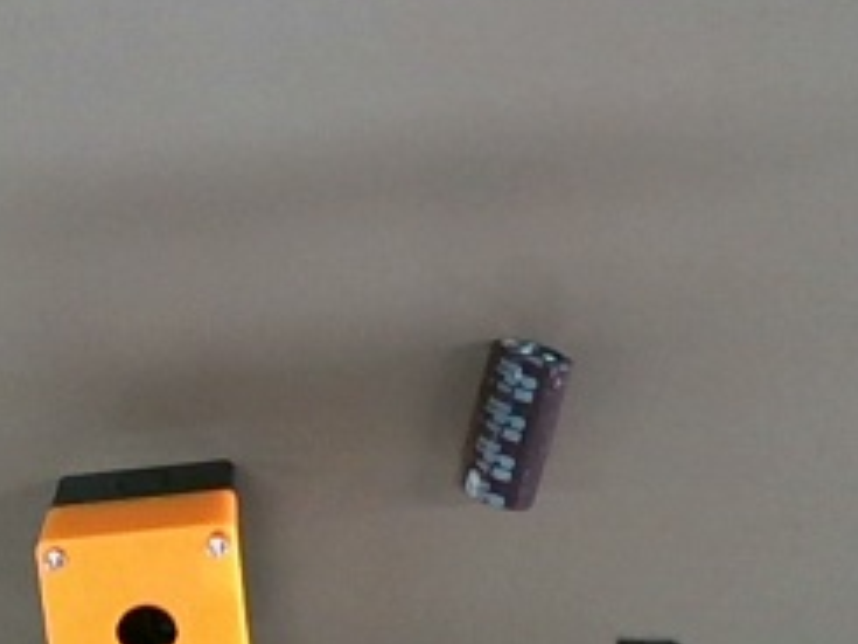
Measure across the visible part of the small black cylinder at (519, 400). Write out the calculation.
True size ≈ 6.6 cm
Edge pixels: (494, 507), (533, 343)
Apparent size = √((533 − 494)² + (507 − 343)²) = 169 px
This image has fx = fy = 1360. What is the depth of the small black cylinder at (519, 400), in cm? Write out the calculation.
Distance = focal length × true size ÷ apparent size = 1360 × 6.6 ÷ 169 = 53.1 cm
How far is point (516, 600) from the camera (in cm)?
56.2
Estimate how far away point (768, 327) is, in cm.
54.9
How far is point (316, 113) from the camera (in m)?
0.521
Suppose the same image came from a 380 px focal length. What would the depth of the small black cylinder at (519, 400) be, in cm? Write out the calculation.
Distance = focal length × true size ÷ apparent size = 380 × 6.6 ÷ 169 = 14.8 cm
